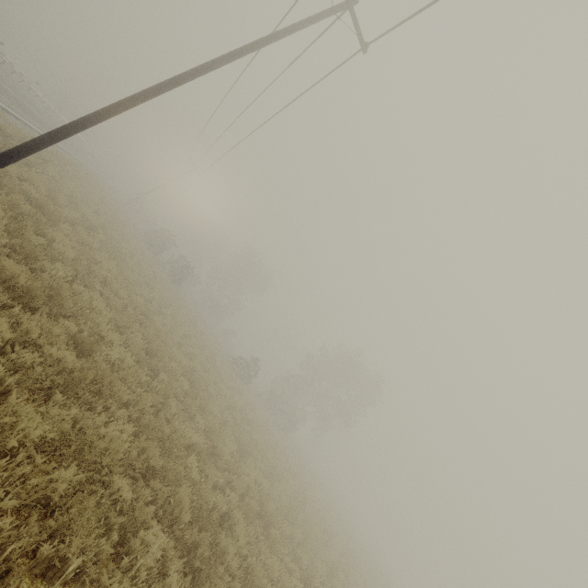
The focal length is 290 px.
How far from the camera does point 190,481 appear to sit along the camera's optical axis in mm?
6855

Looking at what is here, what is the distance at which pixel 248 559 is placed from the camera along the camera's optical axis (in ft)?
21.1

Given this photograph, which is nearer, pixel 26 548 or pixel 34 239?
pixel 26 548

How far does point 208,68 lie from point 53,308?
752 cm

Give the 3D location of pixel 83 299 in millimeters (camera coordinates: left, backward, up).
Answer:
(5326, -7426, -151)

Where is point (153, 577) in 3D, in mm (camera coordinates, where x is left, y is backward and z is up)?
(1930, -4051, -3905)

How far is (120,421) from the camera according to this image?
5.46 meters

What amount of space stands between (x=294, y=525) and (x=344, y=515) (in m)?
28.1

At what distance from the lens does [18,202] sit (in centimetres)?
812

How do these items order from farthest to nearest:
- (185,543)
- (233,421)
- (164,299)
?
(164,299)
(233,421)
(185,543)

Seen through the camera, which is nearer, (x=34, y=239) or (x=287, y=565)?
(x=34, y=239)

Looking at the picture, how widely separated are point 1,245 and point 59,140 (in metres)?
3.13

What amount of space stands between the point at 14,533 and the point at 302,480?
79.3ft

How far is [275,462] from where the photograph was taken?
1570cm

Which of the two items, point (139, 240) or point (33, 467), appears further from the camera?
point (139, 240)

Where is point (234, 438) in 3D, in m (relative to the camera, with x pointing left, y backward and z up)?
(2.56, -12.70, -6.25)

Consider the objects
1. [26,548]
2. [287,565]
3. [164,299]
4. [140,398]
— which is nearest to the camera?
[26,548]

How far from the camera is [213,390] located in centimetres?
1464

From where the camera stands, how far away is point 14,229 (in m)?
6.93

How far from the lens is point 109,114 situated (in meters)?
7.70

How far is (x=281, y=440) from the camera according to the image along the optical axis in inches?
995
